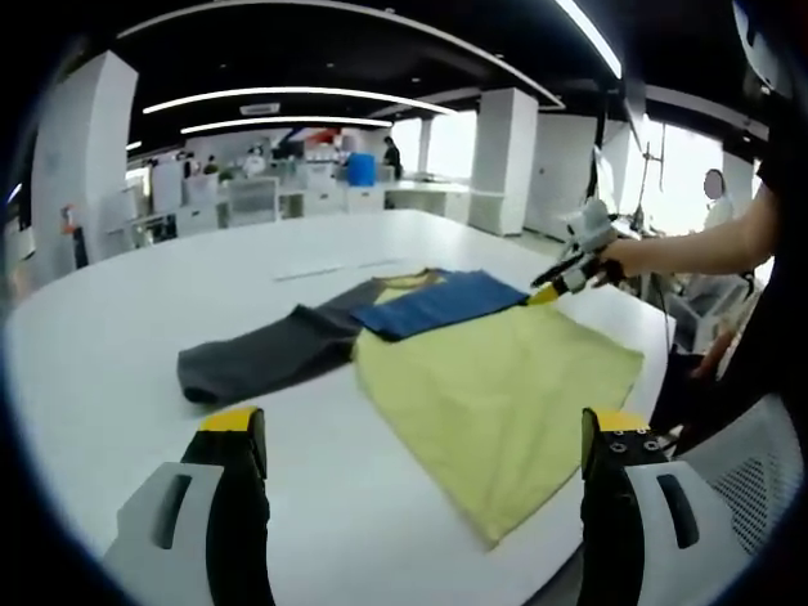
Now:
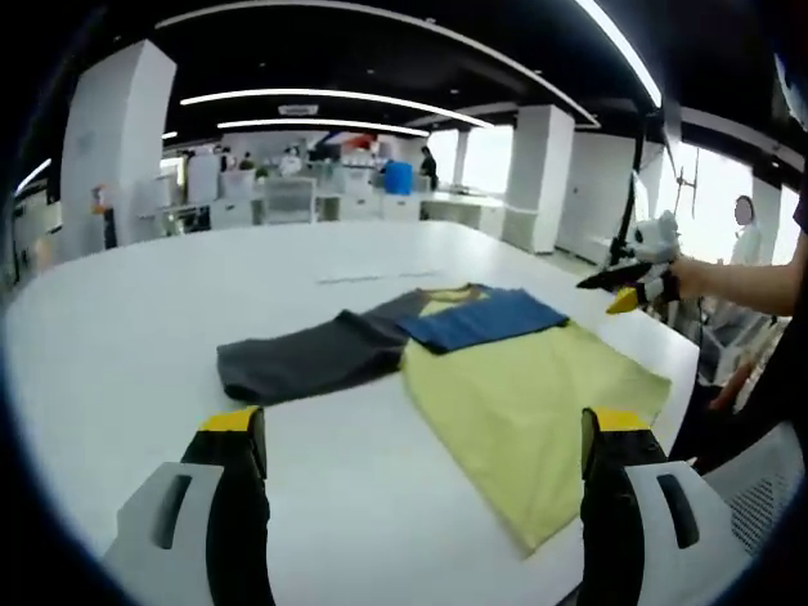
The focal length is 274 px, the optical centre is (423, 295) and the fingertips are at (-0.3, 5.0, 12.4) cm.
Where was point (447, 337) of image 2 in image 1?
[400, 324]
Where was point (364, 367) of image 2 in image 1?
[314, 360]
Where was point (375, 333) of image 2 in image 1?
[328, 325]
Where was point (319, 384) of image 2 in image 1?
[273, 380]
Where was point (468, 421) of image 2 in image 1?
[422, 408]
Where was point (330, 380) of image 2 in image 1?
[282, 376]
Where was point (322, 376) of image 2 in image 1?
[275, 372]
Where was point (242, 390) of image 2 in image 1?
[201, 392]
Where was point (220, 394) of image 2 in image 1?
[181, 398]
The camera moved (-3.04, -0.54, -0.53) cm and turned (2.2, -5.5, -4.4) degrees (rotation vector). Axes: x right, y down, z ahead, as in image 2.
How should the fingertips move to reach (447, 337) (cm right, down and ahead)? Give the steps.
Same point in image 1: (400, 324)
Lens distortion: small
Without the rotation = (400, 324) rotated by (-2.2, 5.5, 4.4) degrees = (424, 334)
Shift in x = 424 - 447 = -23 px
Pixels from centre = 424 - 423 = 1 px
Depth = (focal length · move right - pixels from centre · move ahead) / shift = (274 · (-3.04) - 1 · (-0.53)) / (-23) = (-832.96 - (-0.53)) / (-23) = -832.43 / (-23) = 36.2 cm
Right of the camera = (x - centre x) · depth / focal length = (447 - 423) · 36.2 / 274 = 3.2 cm
Down from the camera = (y - centre y) · depth / focal length = (337 - 295) · 36.2 / 274 = 5.5 cm
From the fingertips = (right, down, depth) - fingertips = (3.2, 5.5, 36.2) - (-0.3, 5.0, 12.4) = (3.5, 0.5, 23.8) cm
Between the fingers? no
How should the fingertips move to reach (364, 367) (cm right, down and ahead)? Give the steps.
Same point in image 1: (314, 360)
Lens distortion: too large to triangulate
Depth by eye ≈ 29.8 cm
Right of the camera ≈ -6.6 cm
Down from the camera ≈ 8.1 cm
From the fingertips = (right, down, depth) - fingertips = (-6.6, 8.1, 29.8) - (-0.3, 5.0, 12.4) = (-6.3, 3.1, 17.4) cm
Between the fingers? no
